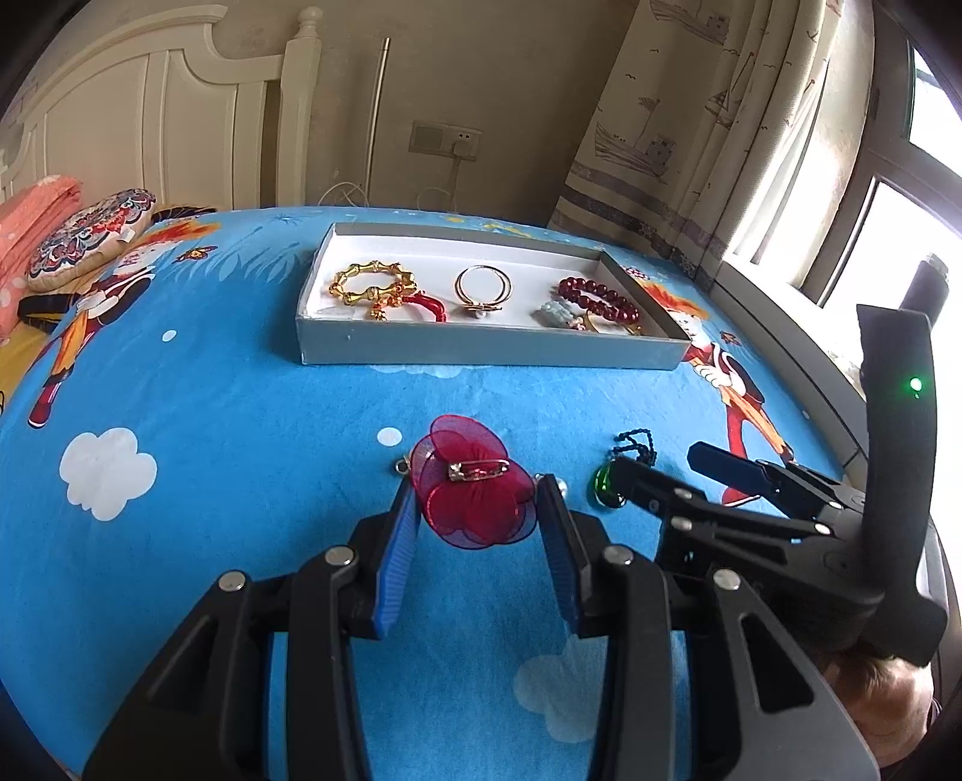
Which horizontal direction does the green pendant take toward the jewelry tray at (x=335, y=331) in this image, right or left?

left

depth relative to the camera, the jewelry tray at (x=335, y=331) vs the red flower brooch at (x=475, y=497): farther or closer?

farther

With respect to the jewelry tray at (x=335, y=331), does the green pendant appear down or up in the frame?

down

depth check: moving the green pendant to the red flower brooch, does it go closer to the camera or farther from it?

closer

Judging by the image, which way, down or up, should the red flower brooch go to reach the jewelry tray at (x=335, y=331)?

up

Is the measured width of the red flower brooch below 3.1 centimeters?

no

